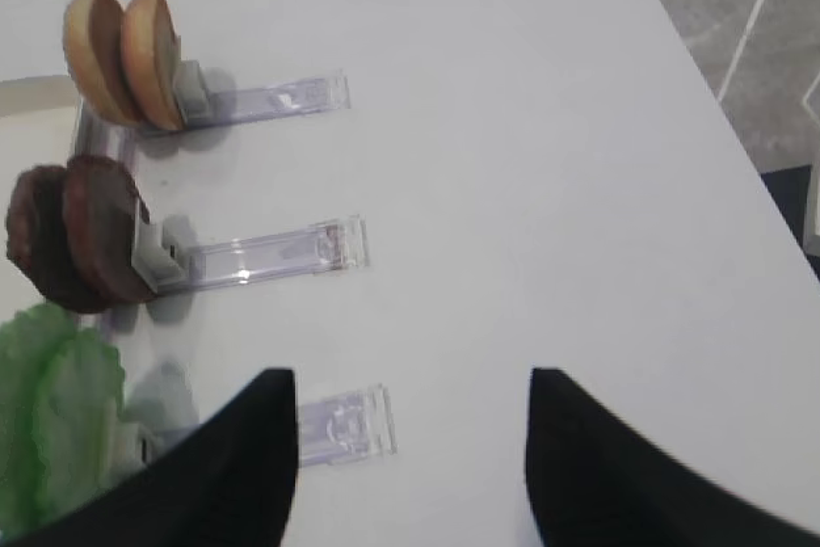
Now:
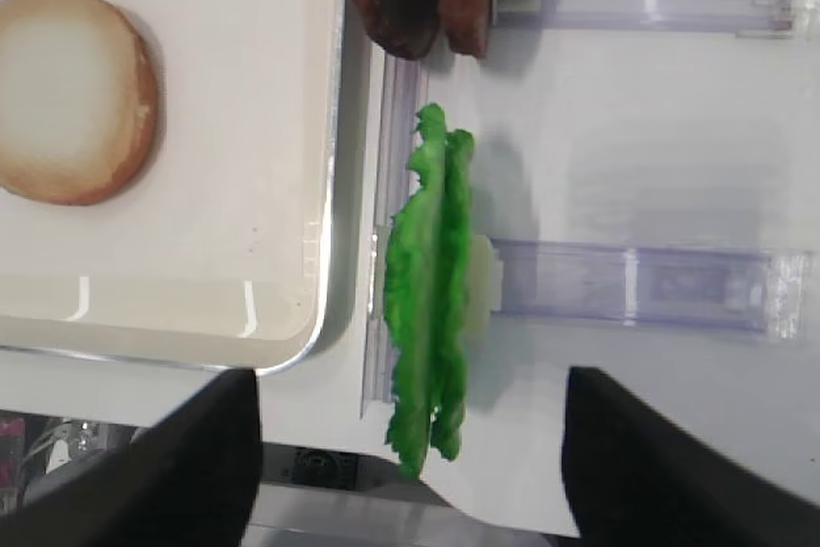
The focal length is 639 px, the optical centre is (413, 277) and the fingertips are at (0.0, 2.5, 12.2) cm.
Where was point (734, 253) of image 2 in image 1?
[335, 399]
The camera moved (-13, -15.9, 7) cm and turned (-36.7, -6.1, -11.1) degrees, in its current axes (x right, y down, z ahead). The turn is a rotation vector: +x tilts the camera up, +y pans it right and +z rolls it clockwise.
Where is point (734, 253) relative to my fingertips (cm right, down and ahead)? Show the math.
Same point in image 1: (335, 399)
Lens distortion: small
With the camera's turn undone = (335, 399) rotated by (36.7, 6.1, 11.1) degrees = (421, -43)
Disparity in x = 421 − 734 = -313 px
Pixels from centre = 421 − 413 = 8 px
Depth = (focal length × move right − pixels from centre × move ahead) / disparity = (639 × (-13) − 8 × 7) / (-313) = (-8307 − 56) / (-313) = -8363 / (-313) = 26.7 cm
Right of the camera = (x − centre x) × depth / focal length = (734 − 413) × 26.7 / 639 = 13.4 cm
Down from the camera = (y − centre y) × depth / focal length = (253 − 277) × 26.7 / 639 = -1.0 cm
Offset = (right, down, depth) − fingertips = (13.4, -1.0, 26.7) − (0.0, 2.5, 12.2) = (13.4, -3.5, 14.5) cm
Between the fingers? no
